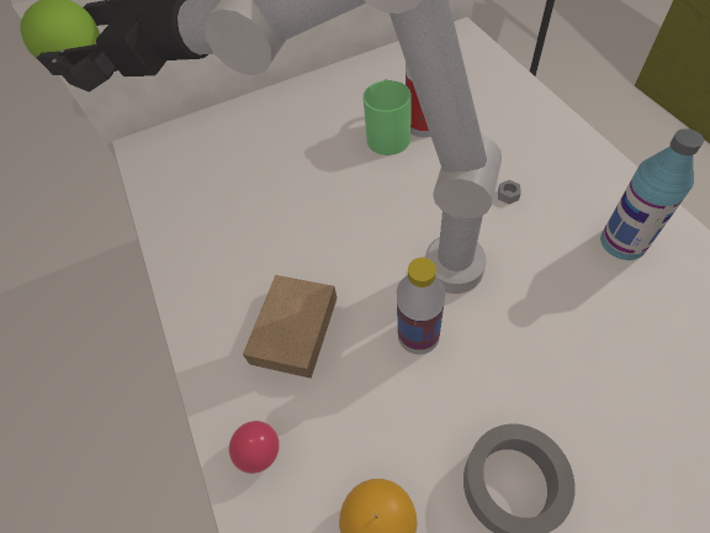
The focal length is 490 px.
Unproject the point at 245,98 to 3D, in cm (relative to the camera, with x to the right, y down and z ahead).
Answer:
(-21.2, -32.9, 96.2)

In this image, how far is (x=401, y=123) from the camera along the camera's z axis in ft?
2.61

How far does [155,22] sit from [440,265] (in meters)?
0.44

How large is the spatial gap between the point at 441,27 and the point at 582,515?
1.683ft

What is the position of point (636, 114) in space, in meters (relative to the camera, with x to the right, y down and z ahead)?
(1.122, -0.606, 1.919)

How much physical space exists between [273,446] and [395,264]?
0.30 metres

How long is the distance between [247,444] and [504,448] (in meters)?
0.29

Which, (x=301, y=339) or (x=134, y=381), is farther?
(x=134, y=381)

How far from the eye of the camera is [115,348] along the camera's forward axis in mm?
1555

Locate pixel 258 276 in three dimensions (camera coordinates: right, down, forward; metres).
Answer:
(-0.143, 0.015, 0.733)

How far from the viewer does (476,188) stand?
1.668 ft

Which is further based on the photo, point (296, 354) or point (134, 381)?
point (134, 381)

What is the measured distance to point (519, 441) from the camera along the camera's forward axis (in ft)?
1.76

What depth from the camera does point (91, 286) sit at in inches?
66.53

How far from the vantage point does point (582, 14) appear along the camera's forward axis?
2310 millimetres

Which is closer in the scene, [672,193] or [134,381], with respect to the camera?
[672,193]

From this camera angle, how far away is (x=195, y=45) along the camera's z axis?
47.3 cm

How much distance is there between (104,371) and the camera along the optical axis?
151.5 centimetres

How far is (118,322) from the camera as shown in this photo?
5.265ft

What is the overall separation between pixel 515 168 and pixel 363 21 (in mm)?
430

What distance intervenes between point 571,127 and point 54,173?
1969mm
